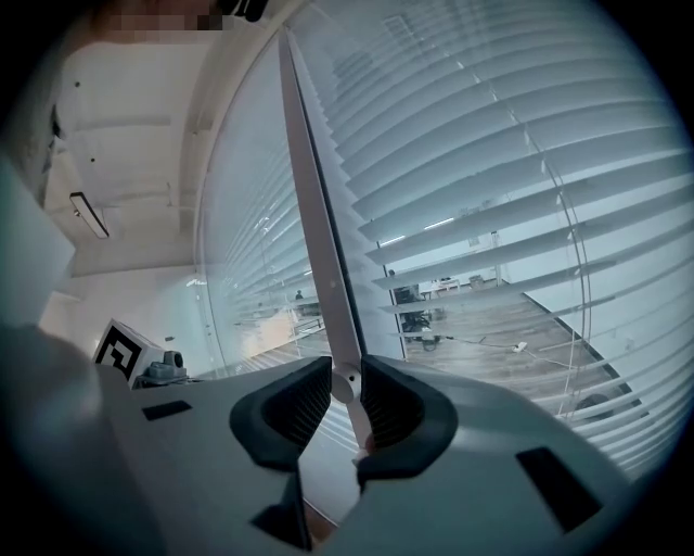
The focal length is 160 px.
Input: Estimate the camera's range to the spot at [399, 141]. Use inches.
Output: 4.8 inches.
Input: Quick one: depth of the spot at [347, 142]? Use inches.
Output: 6.0 inches.
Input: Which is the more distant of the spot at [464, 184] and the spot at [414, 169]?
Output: The spot at [414, 169].
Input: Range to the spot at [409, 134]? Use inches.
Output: 4.6 inches.
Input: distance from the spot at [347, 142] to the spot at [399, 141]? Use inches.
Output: 2.4 inches.
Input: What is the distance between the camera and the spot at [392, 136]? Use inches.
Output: 4.9 inches.
